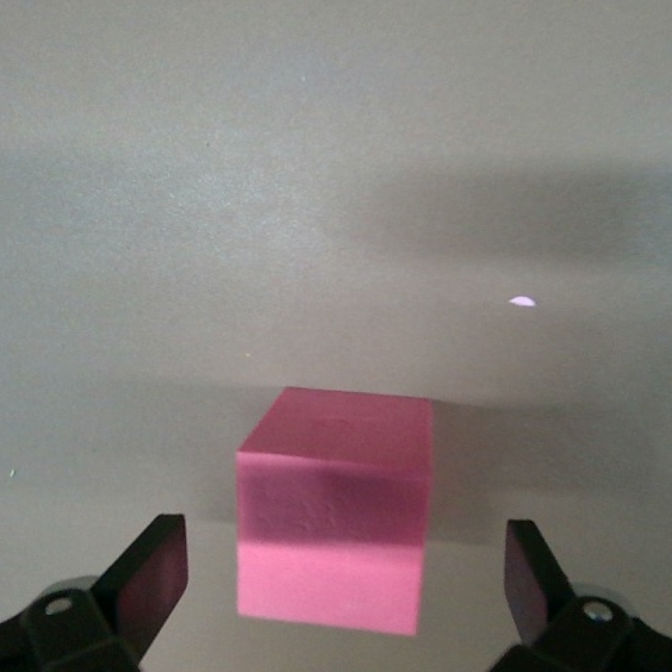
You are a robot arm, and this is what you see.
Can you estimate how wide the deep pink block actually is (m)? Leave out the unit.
0.059
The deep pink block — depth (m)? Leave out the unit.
0.164
